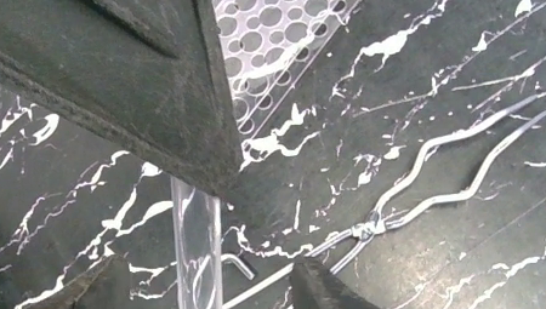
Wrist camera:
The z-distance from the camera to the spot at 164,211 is 329 millimetres.
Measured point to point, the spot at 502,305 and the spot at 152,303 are 201 millimetres apart.
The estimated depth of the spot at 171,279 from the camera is 317 millimetres.
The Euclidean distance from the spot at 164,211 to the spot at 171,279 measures 43 millimetres.
